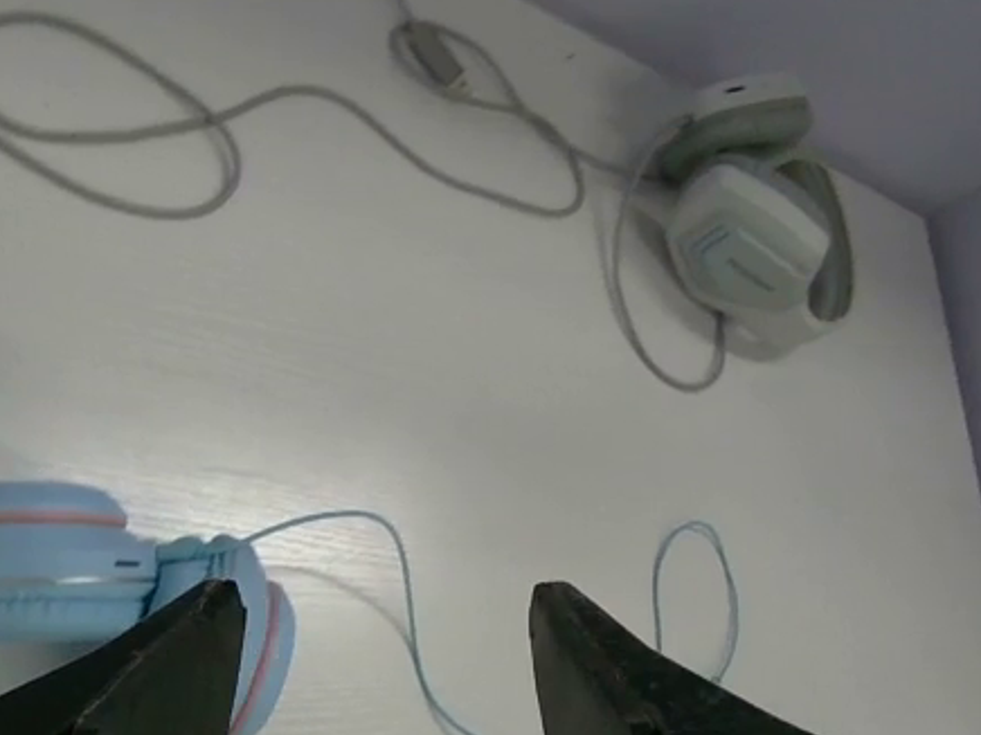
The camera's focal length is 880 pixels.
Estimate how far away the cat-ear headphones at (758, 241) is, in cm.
61.1
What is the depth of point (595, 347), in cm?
56.4
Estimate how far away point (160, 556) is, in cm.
31.5
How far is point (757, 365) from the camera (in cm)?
65.7
